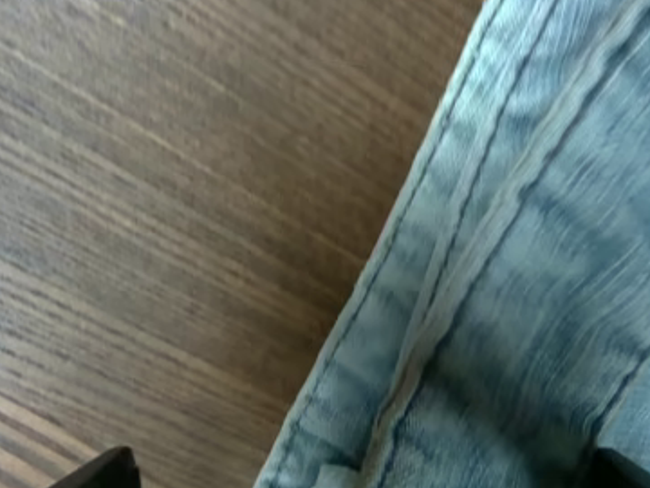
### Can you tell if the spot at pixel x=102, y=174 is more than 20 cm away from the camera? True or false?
False.

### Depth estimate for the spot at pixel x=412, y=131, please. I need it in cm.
12.0 cm.

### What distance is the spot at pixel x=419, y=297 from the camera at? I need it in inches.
4.9 in.

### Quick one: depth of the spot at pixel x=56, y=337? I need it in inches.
4.8 in.

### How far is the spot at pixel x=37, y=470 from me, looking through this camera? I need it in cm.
12.7 cm.

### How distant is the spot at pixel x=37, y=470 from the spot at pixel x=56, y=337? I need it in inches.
1.2 in.

